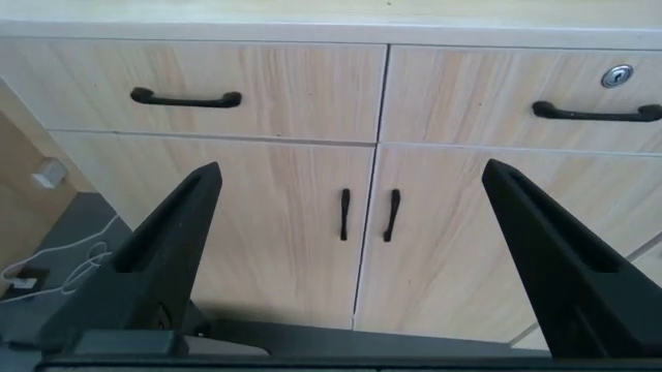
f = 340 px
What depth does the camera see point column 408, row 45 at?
36.7 centimeters
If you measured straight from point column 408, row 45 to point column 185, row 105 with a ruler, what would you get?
28.7 centimeters
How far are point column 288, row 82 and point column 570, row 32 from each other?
31.2 centimeters
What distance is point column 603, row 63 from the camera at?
38.6 centimeters
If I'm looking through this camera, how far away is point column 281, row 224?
65.7 centimeters
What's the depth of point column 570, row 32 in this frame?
35.0 centimeters
